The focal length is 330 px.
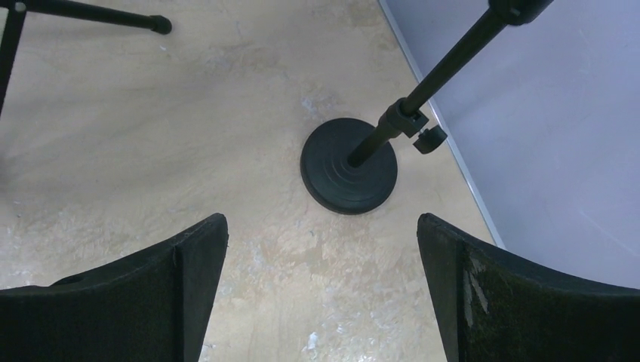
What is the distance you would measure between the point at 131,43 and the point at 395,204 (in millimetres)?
344

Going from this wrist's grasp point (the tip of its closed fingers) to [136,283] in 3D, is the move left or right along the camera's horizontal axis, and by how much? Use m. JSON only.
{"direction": "left", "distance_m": 0.044}

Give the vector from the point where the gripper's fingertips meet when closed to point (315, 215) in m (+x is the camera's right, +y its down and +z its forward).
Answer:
(-0.010, 0.016, 0.207)

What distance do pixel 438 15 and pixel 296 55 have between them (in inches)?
7.62

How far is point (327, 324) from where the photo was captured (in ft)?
1.09

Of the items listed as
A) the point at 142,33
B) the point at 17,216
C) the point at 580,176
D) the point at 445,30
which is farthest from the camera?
the point at 445,30

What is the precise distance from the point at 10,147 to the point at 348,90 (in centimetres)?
34.9

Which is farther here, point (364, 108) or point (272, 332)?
point (364, 108)

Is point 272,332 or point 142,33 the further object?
point 142,33

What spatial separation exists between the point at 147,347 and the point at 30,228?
305 millimetres

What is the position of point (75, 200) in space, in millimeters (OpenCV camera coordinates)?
(-237, 14, 306)

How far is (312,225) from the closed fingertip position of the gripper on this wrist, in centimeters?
20.6

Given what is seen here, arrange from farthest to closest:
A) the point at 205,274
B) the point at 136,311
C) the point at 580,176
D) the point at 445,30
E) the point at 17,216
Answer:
the point at 445,30 > the point at 580,176 > the point at 17,216 > the point at 205,274 > the point at 136,311

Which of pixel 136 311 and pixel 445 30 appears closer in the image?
pixel 136 311

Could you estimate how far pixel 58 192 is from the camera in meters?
0.30

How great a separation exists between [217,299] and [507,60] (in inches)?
15.56

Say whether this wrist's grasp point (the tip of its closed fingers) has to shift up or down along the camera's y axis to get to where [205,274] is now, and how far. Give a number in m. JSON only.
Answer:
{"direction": "down", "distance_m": 0.018}

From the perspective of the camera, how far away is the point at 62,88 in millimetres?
328

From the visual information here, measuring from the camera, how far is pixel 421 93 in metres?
0.21

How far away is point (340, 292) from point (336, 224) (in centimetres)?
7.2

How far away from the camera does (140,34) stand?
36.1 centimetres

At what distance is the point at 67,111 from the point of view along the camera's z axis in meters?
0.32

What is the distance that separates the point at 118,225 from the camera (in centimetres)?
31.0

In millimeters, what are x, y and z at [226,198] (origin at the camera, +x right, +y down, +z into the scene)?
(-103, 13, 339)

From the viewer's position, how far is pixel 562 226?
0.36 metres

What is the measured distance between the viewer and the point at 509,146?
1.287 ft

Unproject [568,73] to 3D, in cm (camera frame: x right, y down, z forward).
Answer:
(22.9, -10.7, 30.6)
